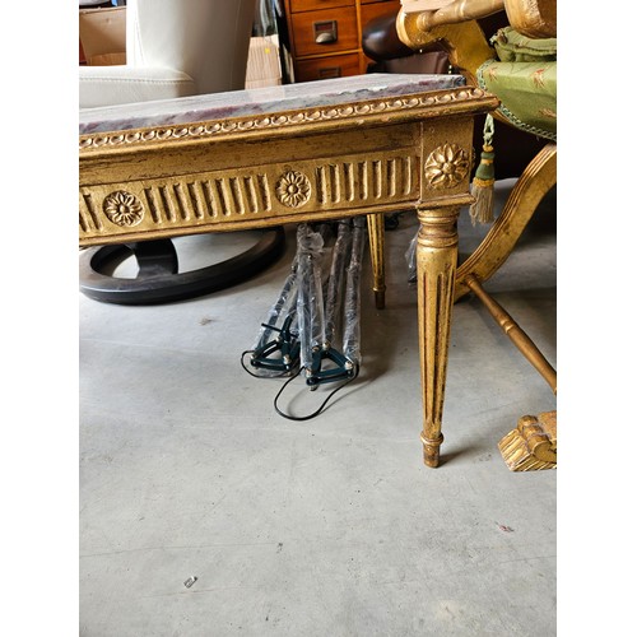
Q1. Give me the width of the carved rosette @ (446, 166), please. Answer in centimetres.
A1. 6.4 cm

Q2. Distance between the gilt coffee table @ (297, 177) and the carved rosette @ (446, 166) please
Answer in centimetres.
A2. 19.7 cm

Q3. How much distance separates the camera from the carved rosette @ (446, 166)? Answer in centimetres.
A3. 92.8 cm

